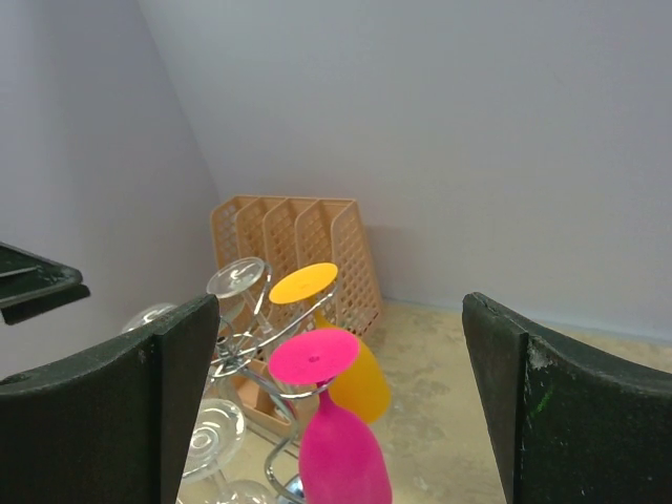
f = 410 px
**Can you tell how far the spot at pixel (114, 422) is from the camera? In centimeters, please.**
~8.3 cm

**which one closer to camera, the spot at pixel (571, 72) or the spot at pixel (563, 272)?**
the spot at pixel (571, 72)

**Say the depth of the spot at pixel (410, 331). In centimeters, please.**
~81.6 cm

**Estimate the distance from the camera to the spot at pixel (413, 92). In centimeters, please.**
~66.1 cm

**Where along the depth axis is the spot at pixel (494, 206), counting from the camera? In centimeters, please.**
~69.9 cm

